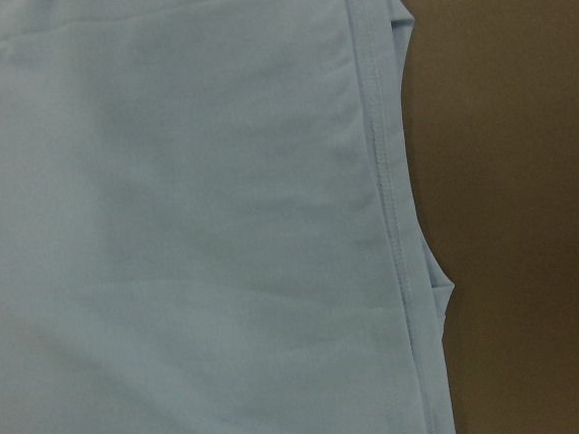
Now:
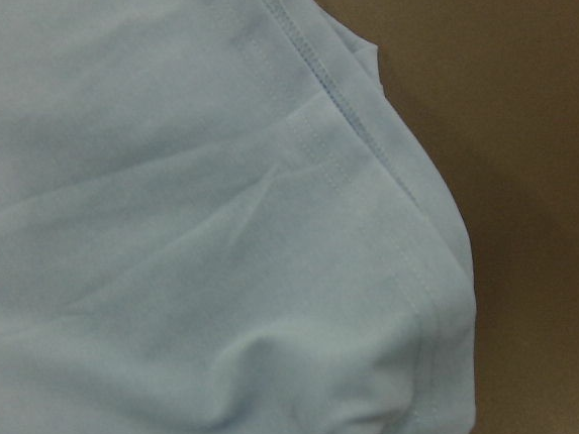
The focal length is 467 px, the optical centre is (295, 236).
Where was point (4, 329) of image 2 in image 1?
[151, 392]
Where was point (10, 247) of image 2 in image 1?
[174, 339]
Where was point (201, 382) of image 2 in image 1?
out of view
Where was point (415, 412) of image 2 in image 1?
out of view
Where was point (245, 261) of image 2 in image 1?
[323, 425]
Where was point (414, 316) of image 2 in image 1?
out of view
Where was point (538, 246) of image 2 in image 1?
out of view
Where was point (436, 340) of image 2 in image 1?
out of view
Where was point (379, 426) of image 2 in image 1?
out of view
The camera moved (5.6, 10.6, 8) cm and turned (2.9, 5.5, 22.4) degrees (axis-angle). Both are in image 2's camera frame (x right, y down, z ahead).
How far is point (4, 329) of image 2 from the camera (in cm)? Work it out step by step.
In image 1: (151, 392)
Lens distortion: small
Corrected for the turn = (151, 392) rotated by (-2.9, -5.5, -22.4) degrees = (178, 478)
Disparity in x = 178 - 4 = 174 px
Pixels from centre = 178 - 295 = -117 px
Depth = (focal length × move right - pixels from centre × move ahead) / disparity = (467 × 5.6 - (-117) × 8) / 174 = (2615.2 - (-936)) / 174 = 3551.2 / 174 = 20.4 cm
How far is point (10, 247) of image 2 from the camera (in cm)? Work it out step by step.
In image 1: (174, 339)
Lens distortion: small
Corrected for the turn = (174, 339) rotated by (-2.9, -5.5, -22.4) degrees = (179, 416)
Disparity in x = 179 - 10 = 169 px
Pixels from centre = 179 - 295 = -116 px
Depth = (focal length × move right - pixels from centre × move ahead) / disparity = (467 × 5.6 - (-116) × 8) / 169 = (2615.2 - (-928)) / 169 = 3543.2 / 169 = 21.0 cm
